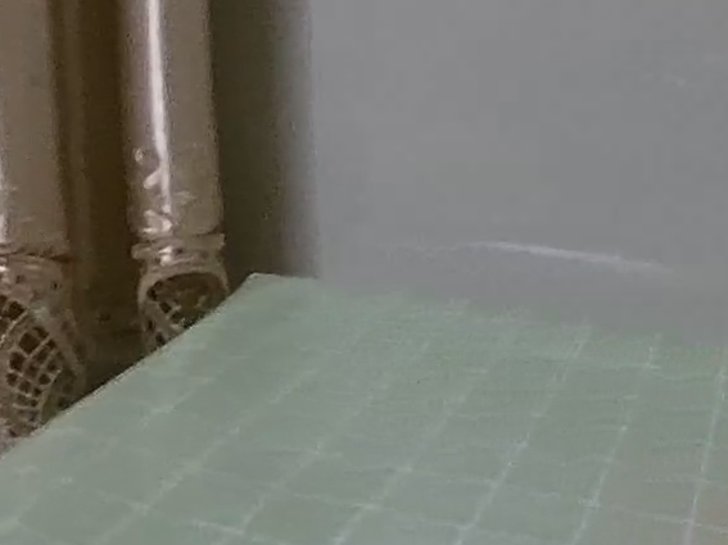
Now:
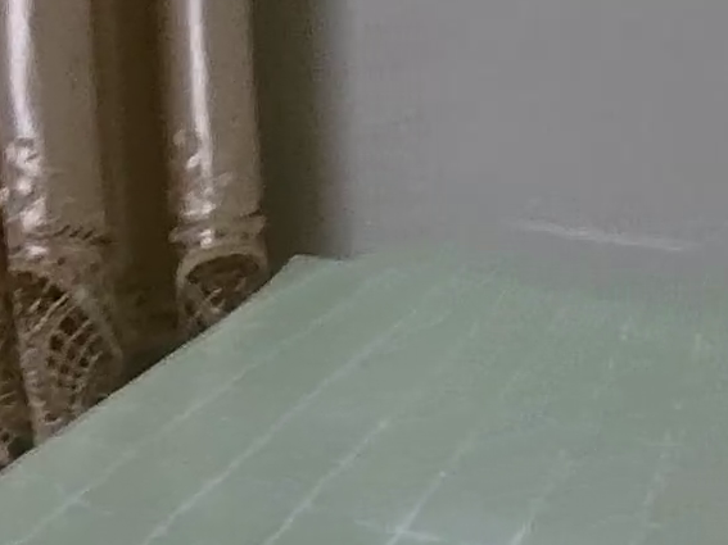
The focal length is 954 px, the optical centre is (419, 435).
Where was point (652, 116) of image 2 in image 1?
[610, 132]
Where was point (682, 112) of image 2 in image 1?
[640, 128]
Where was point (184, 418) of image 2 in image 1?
[128, 439]
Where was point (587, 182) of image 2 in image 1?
[545, 200]
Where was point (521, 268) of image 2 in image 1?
[480, 286]
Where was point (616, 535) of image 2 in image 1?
out of view
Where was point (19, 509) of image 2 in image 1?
out of view
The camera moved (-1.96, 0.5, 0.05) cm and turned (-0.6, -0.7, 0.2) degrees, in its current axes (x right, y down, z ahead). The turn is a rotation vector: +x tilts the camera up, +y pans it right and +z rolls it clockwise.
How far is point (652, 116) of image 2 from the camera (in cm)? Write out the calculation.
Match in image 1: (610, 132)
Lens distortion: too large to triangulate
Estimated depth ≈ 51.7 cm
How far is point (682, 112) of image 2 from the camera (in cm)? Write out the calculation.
Match in image 1: (640, 128)
Lens distortion: too large to triangulate
Estimated depth ≈ 50.9 cm
